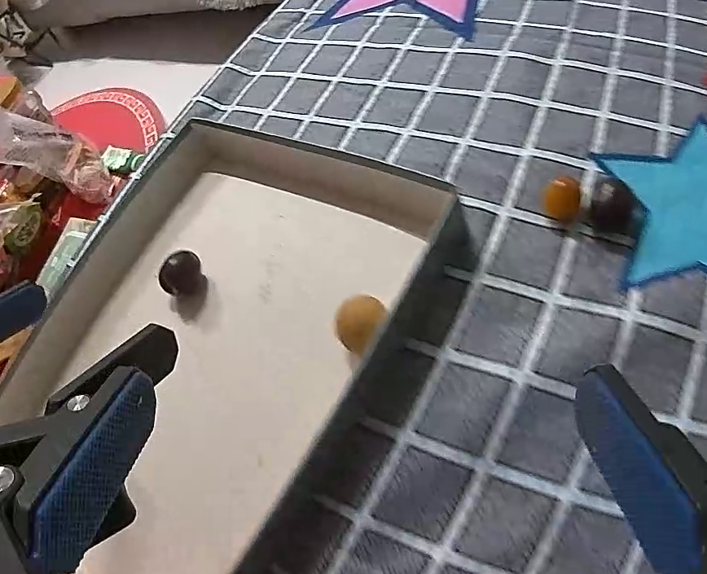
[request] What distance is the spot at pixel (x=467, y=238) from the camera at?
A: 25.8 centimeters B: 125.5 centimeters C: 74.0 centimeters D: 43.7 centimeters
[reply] A
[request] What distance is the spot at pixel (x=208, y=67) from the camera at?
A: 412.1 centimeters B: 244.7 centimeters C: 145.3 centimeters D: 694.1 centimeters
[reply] C
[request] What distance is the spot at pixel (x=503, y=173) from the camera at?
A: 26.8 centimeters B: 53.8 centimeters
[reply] A
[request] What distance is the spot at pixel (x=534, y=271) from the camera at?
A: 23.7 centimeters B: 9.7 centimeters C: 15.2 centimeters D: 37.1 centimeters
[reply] A
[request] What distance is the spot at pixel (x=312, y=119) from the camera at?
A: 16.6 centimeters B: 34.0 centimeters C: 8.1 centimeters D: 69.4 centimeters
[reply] B
